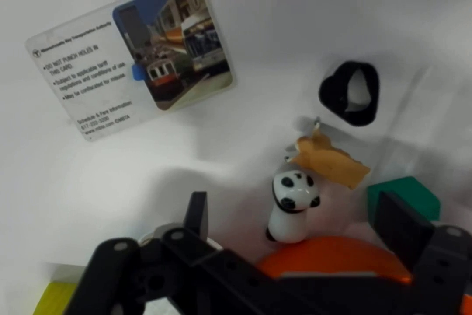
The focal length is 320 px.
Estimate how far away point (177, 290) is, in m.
0.117
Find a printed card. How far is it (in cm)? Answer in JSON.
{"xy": [105, 83], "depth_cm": 15.7}
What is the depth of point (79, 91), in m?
0.158
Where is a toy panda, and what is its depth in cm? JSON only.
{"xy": [290, 223], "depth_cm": 18.7}
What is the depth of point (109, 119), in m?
0.166
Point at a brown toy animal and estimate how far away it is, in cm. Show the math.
Pixel: (331, 164)
Edge pixels: (298, 139), (356, 187)
Apparent size = √((356 − 298)² + (187 − 139)²) = 75 px
Physical size ≈ 4.3 cm
Distance from the camera = focal length × physical size / apparent size = 320 × 4.3 / 75 = 18.3 cm
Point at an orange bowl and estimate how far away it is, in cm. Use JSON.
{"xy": [331, 254], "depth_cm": 19.1}
